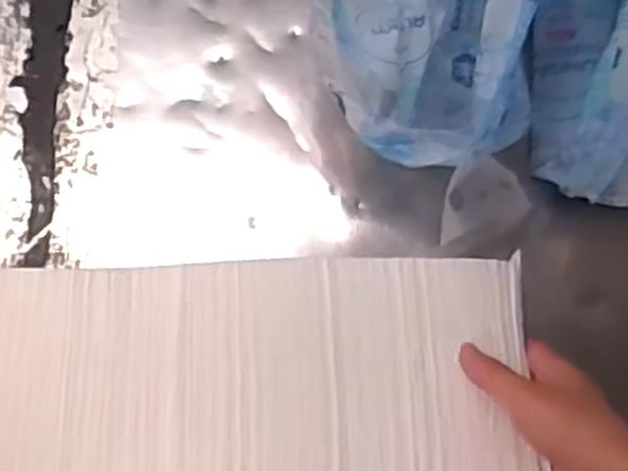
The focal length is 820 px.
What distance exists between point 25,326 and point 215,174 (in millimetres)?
195

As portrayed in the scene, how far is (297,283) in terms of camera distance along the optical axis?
1.775ft

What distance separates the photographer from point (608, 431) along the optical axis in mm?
443

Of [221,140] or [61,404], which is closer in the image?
[61,404]

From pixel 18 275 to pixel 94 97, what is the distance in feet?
0.604

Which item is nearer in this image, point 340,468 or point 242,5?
point 340,468

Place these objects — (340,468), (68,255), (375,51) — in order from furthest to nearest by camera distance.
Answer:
(68,255) → (375,51) → (340,468)

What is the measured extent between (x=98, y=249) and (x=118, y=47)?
0.558 ft

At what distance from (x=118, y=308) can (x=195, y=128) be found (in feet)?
0.608

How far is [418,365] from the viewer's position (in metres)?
0.525

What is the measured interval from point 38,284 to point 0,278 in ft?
0.087

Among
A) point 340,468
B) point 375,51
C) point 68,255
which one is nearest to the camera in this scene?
point 340,468

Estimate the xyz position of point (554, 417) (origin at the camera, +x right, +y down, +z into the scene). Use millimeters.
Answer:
(129, 97, 458)

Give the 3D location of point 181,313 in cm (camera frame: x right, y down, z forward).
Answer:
(-8.5, 4.9, 53.2)

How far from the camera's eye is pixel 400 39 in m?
0.588

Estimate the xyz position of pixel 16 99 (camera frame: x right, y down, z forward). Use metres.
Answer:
(-0.241, -0.111, 0.659)

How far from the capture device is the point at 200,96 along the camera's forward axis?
2.167ft

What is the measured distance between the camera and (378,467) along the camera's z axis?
507 mm

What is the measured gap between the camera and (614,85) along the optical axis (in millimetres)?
530

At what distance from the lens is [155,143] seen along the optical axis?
657mm

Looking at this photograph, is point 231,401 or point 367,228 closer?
point 231,401

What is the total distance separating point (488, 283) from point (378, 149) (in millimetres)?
115

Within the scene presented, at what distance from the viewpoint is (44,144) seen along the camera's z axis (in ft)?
2.146
